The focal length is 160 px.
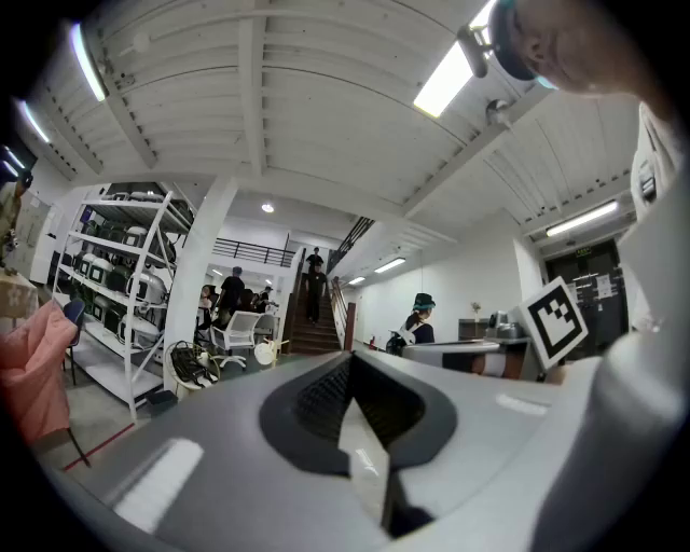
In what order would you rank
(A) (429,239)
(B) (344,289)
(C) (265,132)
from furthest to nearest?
1. (B) (344,289)
2. (A) (429,239)
3. (C) (265,132)

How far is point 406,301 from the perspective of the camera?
373.2 cm

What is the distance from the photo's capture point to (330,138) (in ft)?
4.552

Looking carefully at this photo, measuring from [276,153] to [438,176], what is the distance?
1.907 metres

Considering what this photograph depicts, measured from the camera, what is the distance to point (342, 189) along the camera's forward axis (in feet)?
6.635

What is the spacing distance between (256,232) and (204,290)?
5784 mm

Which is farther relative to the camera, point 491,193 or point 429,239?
point 429,239

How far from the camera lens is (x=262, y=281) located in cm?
716.7

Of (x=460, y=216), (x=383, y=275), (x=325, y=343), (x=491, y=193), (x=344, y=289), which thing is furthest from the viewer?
(x=344, y=289)

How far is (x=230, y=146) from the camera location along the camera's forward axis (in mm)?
1398

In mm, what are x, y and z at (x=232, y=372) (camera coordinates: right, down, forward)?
(-1488, 1265, 1640)

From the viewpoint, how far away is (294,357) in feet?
9.763

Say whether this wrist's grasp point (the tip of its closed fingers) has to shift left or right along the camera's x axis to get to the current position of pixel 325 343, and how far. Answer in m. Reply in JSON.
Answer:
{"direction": "left", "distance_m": 0.571}

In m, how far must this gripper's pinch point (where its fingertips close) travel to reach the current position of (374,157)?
2.009

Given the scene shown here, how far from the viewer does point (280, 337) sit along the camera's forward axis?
3.140 meters

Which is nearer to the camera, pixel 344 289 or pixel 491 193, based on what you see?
pixel 491 193

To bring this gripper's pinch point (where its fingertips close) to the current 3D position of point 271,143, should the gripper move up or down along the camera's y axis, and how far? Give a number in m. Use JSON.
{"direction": "up", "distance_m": 1.520}

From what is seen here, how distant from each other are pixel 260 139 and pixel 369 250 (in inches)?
117.31

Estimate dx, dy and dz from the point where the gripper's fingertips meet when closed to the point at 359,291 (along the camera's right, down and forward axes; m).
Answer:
(0.438, 0.645, 6.317)

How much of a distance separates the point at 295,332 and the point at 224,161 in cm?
372.2

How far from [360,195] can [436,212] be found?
1.234 metres

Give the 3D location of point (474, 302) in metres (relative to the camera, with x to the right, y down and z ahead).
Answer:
(1.920, 0.431, 2.092)

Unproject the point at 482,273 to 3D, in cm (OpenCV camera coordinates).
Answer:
(202.2, -1.2, 205.2)

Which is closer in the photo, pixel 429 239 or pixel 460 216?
pixel 460 216

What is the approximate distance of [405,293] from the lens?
12.563ft

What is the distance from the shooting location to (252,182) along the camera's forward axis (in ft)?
5.616

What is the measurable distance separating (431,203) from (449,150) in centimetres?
87.5
